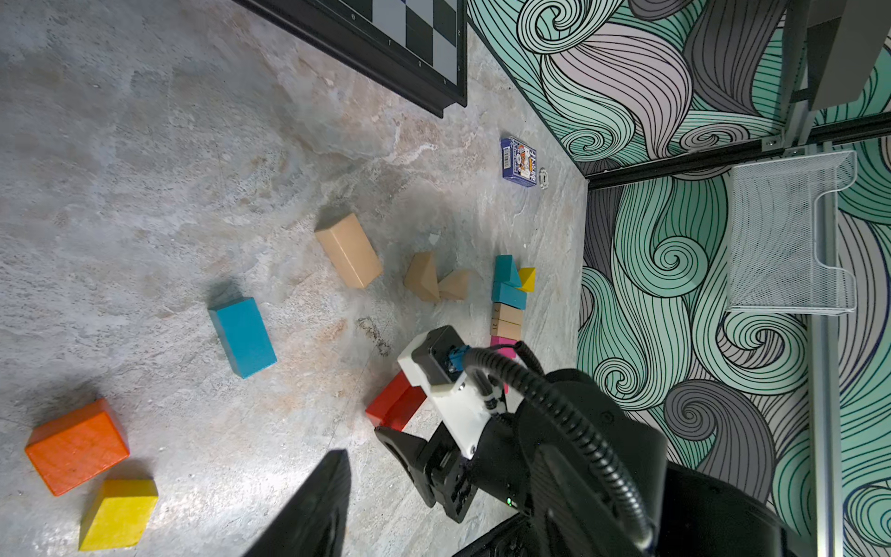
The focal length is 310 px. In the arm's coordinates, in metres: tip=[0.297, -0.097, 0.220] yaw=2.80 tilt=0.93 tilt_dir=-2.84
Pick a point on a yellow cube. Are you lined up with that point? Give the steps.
Yellow cube: pixel (116, 521)
Spot straight below the gripper: (248, 367)
Error right in the picture ≈ -0.065 m
Error up in the picture ≈ -0.071 m
Picture right, in the arm's axes = (cos(yaw), sin(yaw)) = (cos(2.80), sin(2.80)) = (-0.942, 0.335)
Picture up, in the arm's axes = (-sin(yaw), cos(yaw)) = (-0.335, -0.942)
Move = error right × picture right + error up × picture up = -0.065 × (-0.942, 0.335) + (-0.071) × (-0.335, -0.942) = (0.085, 0.045) m
Target = tip + move = (0.297, -0.097) + (0.085, 0.045) = (0.382, -0.052) m
Distance to move = √(0.085² + 0.045²) = 0.096 m
Lined up (within 0.02 m)? 0.096 ≥ 0.02, so no
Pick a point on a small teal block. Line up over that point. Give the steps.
Small teal block: pixel (236, 318)
Spot straight below the gripper: (248, 367)
Error right in the picture ≈ -0.008 m
Error up in the picture ≈ 0.033 m
Picture right, in the arm's axes = (cos(yaw), sin(yaw)) = (cos(2.80), sin(2.80)) = (-0.942, 0.335)
Picture up, in the arm's axes = (-sin(yaw), cos(yaw)) = (-0.335, -0.942)
Move = error right × picture right + error up × picture up = -0.008 × (-0.942, 0.335) + 0.033 × (-0.335, -0.942) = (-0.004, -0.034) m
Target = tip + move = (0.297, -0.097) + (-0.004, -0.034) = (0.293, -0.131) m
Distance to move = √((-0.004)² + (-0.034)²) = 0.034 m
Lined up before moving (within 0.02 m)? 0.034 ≥ 0.02, so no
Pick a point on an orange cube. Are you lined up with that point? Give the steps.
Orange cube: pixel (75, 445)
Spot straight below the gripper: (248, 367)
Error right in the picture ≈ -0.080 m
Error up in the picture ≈ -0.025 m
Picture right, in the arm's axes = (cos(yaw), sin(yaw)) = (cos(2.80), sin(2.80)) = (-0.942, 0.335)
Picture up, in the arm's axes = (-sin(yaw), cos(yaw)) = (-0.335, -0.942)
Move = error right × picture right + error up × picture up = -0.080 × (-0.942, 0.335) + (-0.025) × (-0.335, -0.942) = (0.084, -0.003) m
Target = tip + move = (0.297, -0.097) + (0.084, -0.003) = (0.381, -0.100) m
Distance to move = √(0.084² + (-0.003)²) = 0.084 m
Lined up (within 0.02 m)? 0.084 ≥ 0.02, so no
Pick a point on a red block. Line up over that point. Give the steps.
Red block: pixel (397, 403)
Spot straight below the gripper: (248, 367)
Error right in the picture ≈ 0.135 m
Error up in the picture ≈ -0.056 m
Picture right, in the arm's axes = (cos(yaw), sin(yaw)) = (cos(2.80), sin(2.80)) = (-0.942, 0.335)
Picture up, in the arm's axes = (-sin(yaw), cos(yaw)) = (-0.335, -0.942)
Move = error right × picture right + error up × picture up = 0.135 × (-0.942, 0.335) + (-0.056) × (-0.335, -0.942) = (-0.108, 0.098) m
Target = tip + move = (0.297, -0.097) + (-0.108, 0.098) = (0.189, 0.001) m
Distance to move = √((-0.108)² + 0.098²) = 0.146 m
Lined up before moving (within 0.02 m)? 0.146 ≥ 0.02, so no
